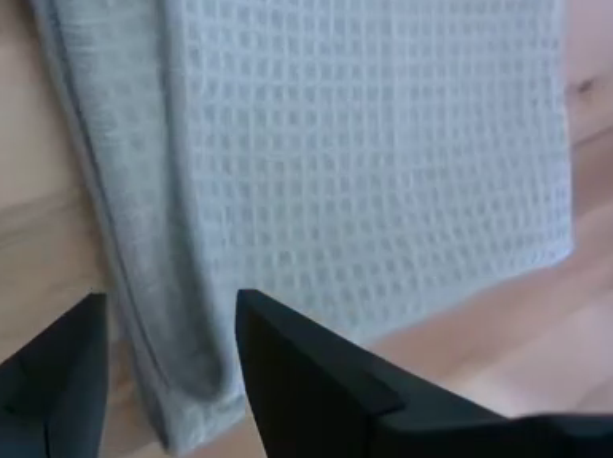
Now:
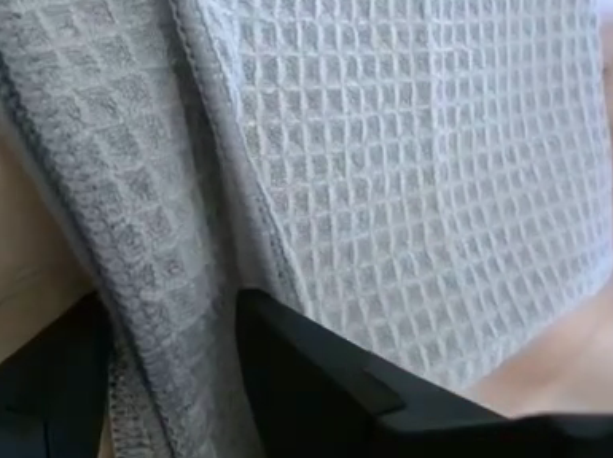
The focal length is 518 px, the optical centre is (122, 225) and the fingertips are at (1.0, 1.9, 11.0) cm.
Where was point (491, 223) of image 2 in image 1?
[445, 201]
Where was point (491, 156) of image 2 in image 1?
[450, 148]
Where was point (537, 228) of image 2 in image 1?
[488, 209]
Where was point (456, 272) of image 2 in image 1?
[407, 236]
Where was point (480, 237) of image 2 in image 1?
[433, 211]
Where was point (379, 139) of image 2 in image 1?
[347, 126]
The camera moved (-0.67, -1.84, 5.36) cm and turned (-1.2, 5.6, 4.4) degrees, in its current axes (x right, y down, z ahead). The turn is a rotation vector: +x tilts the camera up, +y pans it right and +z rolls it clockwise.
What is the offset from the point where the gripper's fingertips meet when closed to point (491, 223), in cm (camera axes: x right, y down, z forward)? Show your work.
Same point in image 1: (445, 201)
Lens distortion: small
Without the rotation = (445, 201) rotated by (1.2, -5.6, -4.4) degrees = (376, 170)
Parallax in x = 376 - 491 = -115 px
Pixels from centre = 376 - 122 = 254 px
Depth = (focal length * move right - pixels from centre * move ahead) / parallax = (518 * (-0.67) - 254 * 5.36) / (-115) = (-347.06 - 1361.44) / (-115) = -1708.5 / (-115) = 14.9 cm
Right of the camera ≈ 10.8 cm
Down from the camera ≈ 0.0 cm
Offset = (right, down, depth) - fingertips = (10.8, 0.0, 14.9) - (1.0, 1.9, 11.0) = (9.8, -1.9, 3.9) cm
Would the fingertips close on that exact spot? no
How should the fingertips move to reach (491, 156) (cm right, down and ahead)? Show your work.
Same point in image 1: (450, 148)
Lens distortion: small
Without the rotation = (450, 148) rotated by (1.2, -5.6, -4.4) degrees = (377, 119)
Parallax in x = 377 - 491 = -114 px
Pixels from centre = 377 - 122 = 255 px
Depth = (focal length * move right - pixels from centre * move ahead) / parallax = (518 * (-0.67) - 255 * 5.36) / (-114) = (-347.06 - 1366.8) / (-114) = -1713.86 / (-114) = 15.0 cm
Right of the camera = (x - centre x) * depth / focal length = (491 - 122) * 15.0 / 518 = 10.7 cm
Down from the camera = (y - centre y) * depth / focal length = (156 - 225) * 15.0 / 518 = -2.0 cm
Offset = (right, down, depth) - fingertips = (10.7, -2.0, 15.0) - (1.0, 1.9, 11.0) = (9.7, -3.9, 4.0) cm
Would the fingertips close on that exact spot? no
